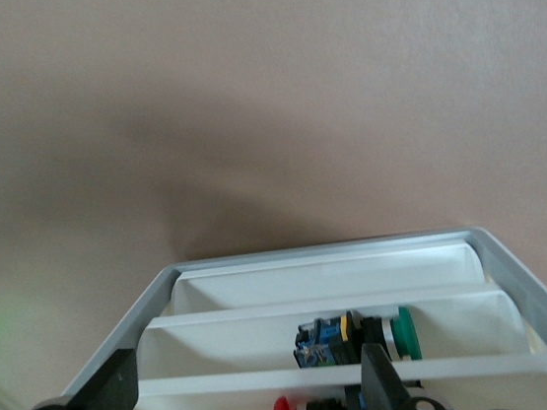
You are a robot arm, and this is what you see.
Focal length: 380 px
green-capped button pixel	(405, 332)
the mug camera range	Not visible
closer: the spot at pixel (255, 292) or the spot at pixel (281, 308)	The spot at pixel (281, 308)
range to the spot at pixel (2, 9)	0.30 meters
